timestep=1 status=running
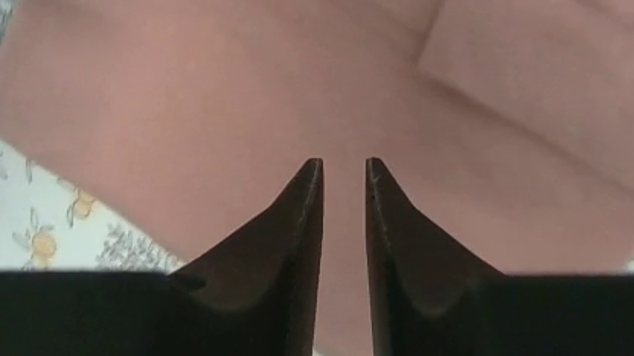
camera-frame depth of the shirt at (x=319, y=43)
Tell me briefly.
The depth of the shirt at (x=319, y=43) is 232 mm.
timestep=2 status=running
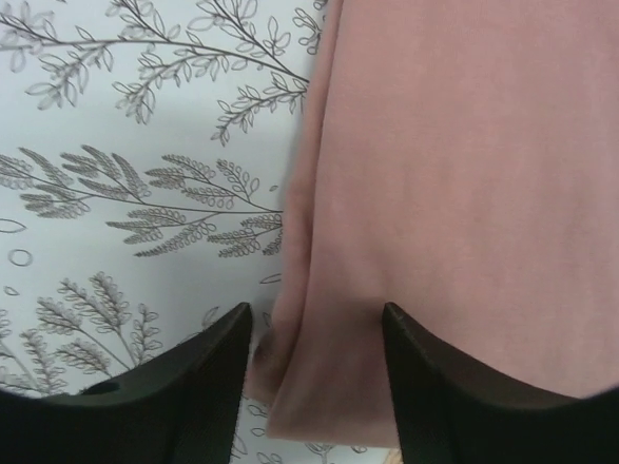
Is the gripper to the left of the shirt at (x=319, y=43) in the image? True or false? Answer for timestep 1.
False
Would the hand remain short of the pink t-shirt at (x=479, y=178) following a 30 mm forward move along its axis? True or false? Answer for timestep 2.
True
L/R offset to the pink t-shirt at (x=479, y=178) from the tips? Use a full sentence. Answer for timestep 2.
The left/right gap between the gripper fingers and the pink t-shirt at (x=479, y=178) measures 60 mm right.
